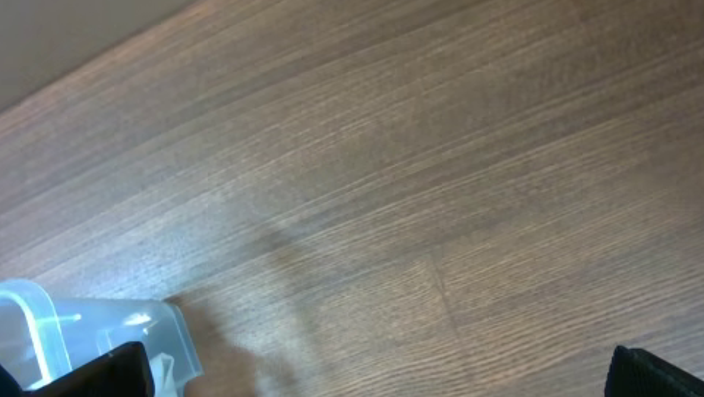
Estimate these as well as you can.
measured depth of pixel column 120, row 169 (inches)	17.0
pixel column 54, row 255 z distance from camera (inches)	17.4
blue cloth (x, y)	Not visible
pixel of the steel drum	Not visible
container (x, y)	column 60, row 334
